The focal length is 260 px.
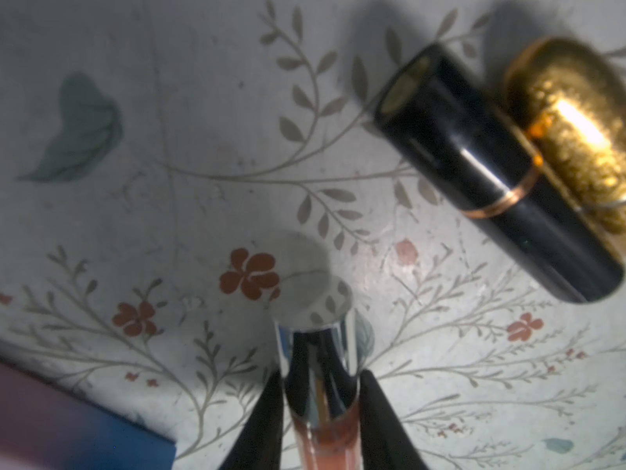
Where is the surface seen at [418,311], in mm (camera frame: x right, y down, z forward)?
(36, 24, 89)

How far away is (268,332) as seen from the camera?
0.086 m

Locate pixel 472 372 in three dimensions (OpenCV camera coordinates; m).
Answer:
(0.065, 0.052, 0.105)

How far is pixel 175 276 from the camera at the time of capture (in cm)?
7.5

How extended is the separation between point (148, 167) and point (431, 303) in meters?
0.091

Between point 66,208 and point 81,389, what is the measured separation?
0.059 m

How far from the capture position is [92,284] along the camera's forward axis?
73mm

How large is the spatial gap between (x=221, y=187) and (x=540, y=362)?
0.455 feet

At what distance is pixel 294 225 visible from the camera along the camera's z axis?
0.073m

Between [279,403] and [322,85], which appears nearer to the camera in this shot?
[322,85]

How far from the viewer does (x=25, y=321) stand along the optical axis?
7.5 cm

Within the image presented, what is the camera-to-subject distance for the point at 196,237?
71mm

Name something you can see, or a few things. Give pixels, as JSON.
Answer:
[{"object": "lipstick", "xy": [319, 443]}]

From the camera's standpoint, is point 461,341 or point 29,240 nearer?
point 29,240

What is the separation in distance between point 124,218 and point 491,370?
0.138m

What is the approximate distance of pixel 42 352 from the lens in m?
0.080

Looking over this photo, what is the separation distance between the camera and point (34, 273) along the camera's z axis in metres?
0.070
